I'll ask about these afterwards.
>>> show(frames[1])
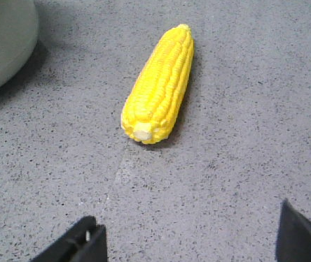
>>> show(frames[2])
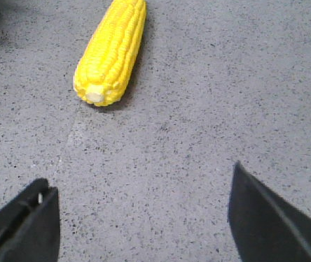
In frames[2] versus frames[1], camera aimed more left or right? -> right
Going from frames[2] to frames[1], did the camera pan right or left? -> left
